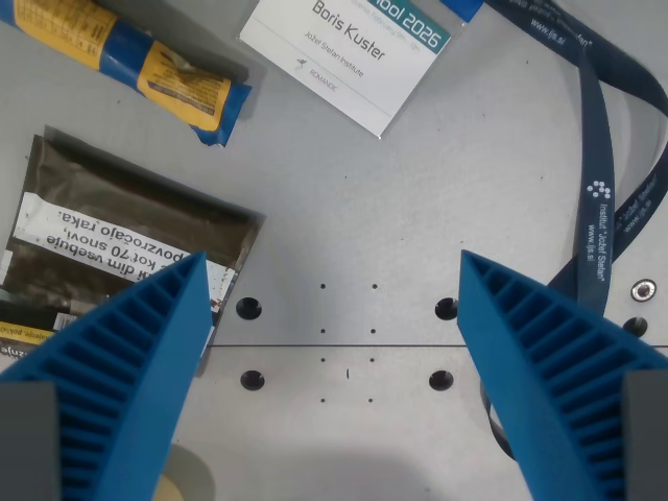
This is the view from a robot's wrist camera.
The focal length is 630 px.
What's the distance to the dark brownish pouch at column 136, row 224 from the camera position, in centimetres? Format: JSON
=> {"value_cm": 41.0}
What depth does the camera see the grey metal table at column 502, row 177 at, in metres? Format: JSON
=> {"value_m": 0.406}
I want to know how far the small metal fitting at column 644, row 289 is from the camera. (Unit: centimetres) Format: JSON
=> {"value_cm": 44.0}
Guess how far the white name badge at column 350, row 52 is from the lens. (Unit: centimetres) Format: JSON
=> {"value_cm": 37.3}
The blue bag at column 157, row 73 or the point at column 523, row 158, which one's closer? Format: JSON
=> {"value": "blue bag at column 157, row 73"}
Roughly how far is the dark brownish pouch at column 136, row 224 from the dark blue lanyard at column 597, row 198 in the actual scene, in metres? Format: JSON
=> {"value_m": 0.295}
